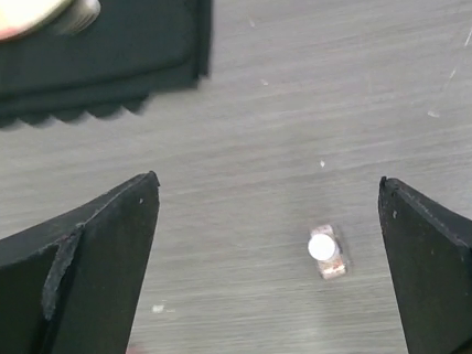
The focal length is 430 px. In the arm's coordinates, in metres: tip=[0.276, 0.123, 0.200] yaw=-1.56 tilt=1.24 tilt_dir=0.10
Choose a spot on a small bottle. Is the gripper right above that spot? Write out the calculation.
Small bottle: at (324, 249)
Spot straight below the gripper: (323, 239)
Gap right in the picture ≈ 0.000 m
Gap up in the picture ≈ -0.006 m
Picture right, in the arm's axes = (cos(yaw), sin(yaw)) = (cos(-1.56), sin(-1.56)) = (0.011, -1.000)
Picture up, in the arm's axes = (-sin(yaw), cos(yaw)) = (1.000, 0.011)
Move = gap right × picture right + gap up × picture up = 0.000 × (0.011, -1.000) + (-0.006) × (1.000, 0.011) = (-0.006, 0.000) m
Target = tip + move = (0.276, 0.123) + (-0.006, 0.000) = (0.270, 0.123) m
Length of the move = √((-0.006)² + 0.000²) = 0.006 m
Lined up (within 0.02 m)? 0.006 < 0.02, so yes
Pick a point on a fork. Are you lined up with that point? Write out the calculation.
Fork: at (85, 10)
Spot straight below the gripper: (323, 239)
Gap right in the picture ≈ -0.239 m
Gap up in the picture ≈ 0.238 m
Picture right, in the arm's axes = (cos(yaw), sin(yaw)) = (cos(-1.56), sin(-1.56)) = (0.011, -1.000)
Picture up, in the arm's axes = (-sin(yaw), cos(yaw)) = (1.000, 0.011)
Move = gap right × picture right + gap up × picture up = -0.239 × (0.011, -1.000) + 0.238 × (1.000, 0.011) = (0.235, 0.242) m
Target = tip + move = (0.276, 0.123) + (0.235, 0.242) = (0.511, 0.365) m
Length of the move = √(0.235² + 0.242²) = 0.337 m
Lined up (within 0.02 m)? 0.337 ≥ 0.02, so no
